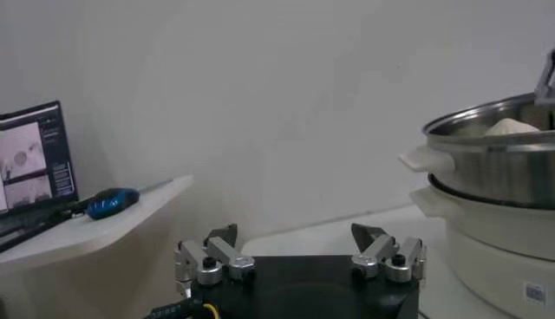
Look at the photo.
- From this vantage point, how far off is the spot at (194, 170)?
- 72.7 cm
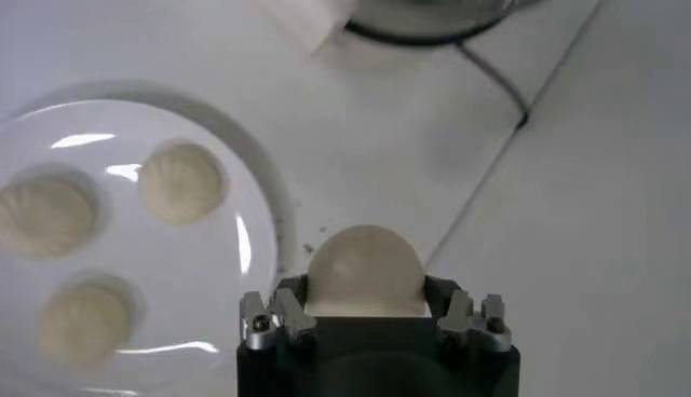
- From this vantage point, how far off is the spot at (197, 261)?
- 43.2 cm
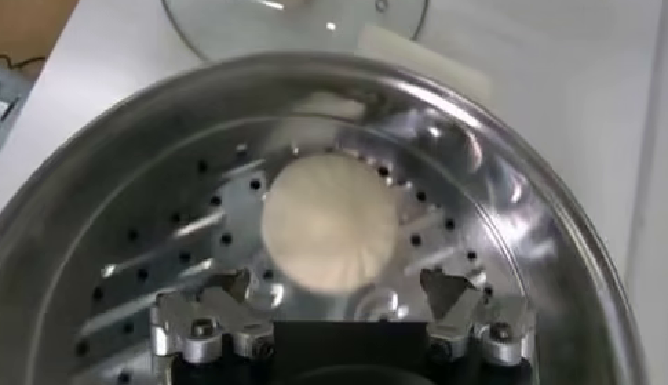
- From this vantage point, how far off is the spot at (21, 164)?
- 38.5 cm
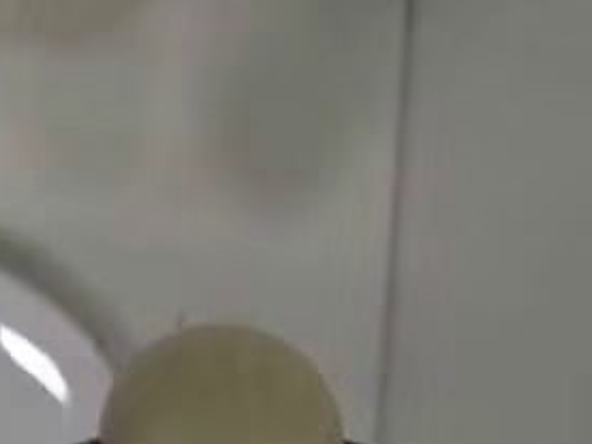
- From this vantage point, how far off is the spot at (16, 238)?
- 40.2 cm
